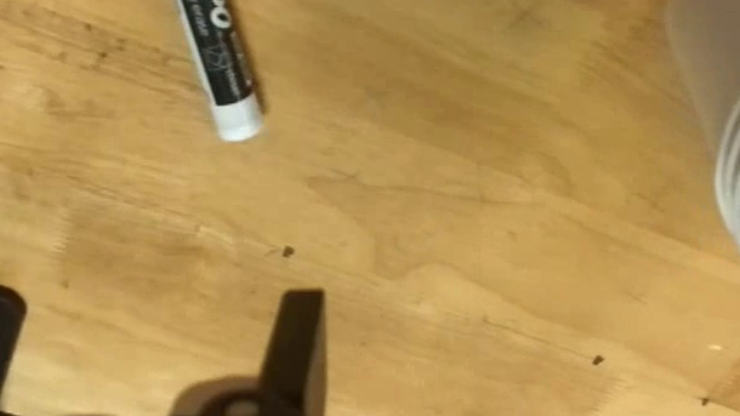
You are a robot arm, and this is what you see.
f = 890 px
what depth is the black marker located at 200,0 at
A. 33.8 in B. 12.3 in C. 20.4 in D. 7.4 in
B
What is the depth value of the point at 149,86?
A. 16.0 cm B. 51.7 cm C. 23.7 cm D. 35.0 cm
D
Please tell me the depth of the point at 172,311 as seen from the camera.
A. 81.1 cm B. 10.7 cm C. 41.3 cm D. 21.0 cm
C
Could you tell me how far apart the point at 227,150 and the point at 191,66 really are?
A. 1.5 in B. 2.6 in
A
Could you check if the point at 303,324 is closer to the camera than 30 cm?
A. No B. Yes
B
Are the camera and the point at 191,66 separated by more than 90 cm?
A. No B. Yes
A
